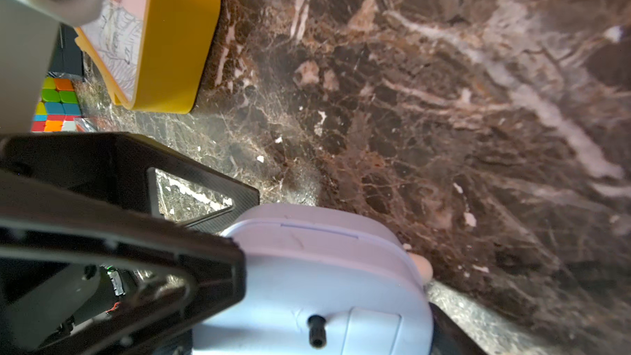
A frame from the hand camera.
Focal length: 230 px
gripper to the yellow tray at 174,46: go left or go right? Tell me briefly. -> Left, as far as I can tell.
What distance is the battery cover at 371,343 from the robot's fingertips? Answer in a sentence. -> I estimate 2.8 cm.
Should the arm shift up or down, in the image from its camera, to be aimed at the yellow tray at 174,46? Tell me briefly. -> Up, in its own frame.
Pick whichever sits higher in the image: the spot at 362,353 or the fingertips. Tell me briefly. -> In the image, the fingertips appear higher than the spot at 362,353.
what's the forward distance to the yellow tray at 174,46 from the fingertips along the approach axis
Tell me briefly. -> 10.6 cm.
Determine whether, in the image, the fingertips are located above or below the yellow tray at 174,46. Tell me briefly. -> In the image, the fingertips are below the yellow tray at 174,46.
